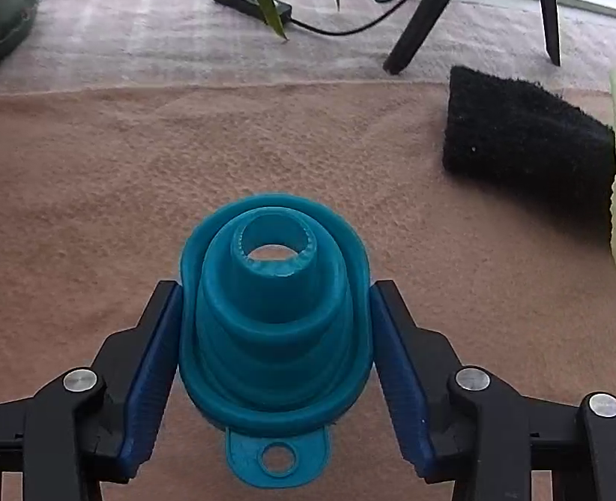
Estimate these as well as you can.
* **camera-to-point at [311, 61] distance:** 288 mm
* **the point at [272, 172] or the point at [192, 496] farther away:** The point at [272, 172]
* **the point at [580, 152] compared to the point at [538, 94], nearer:** The point at [580, 152]
* **measured distance the point at [580, 152] to the point at [311, 61]:** 181 mm
* **the point at [374, 488] depth estimate:** 152 mm
